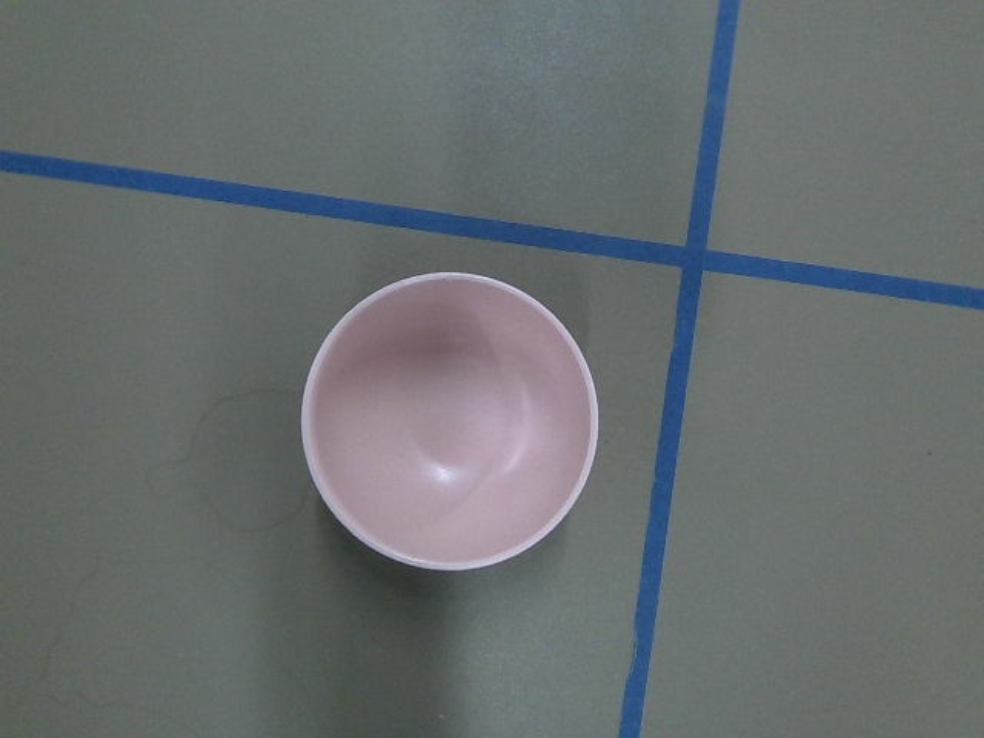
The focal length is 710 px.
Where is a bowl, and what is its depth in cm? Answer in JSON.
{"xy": [449, 408], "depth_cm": 34.9}
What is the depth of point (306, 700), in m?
0.347
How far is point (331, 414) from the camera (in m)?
0.308
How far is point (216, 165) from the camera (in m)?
0.351
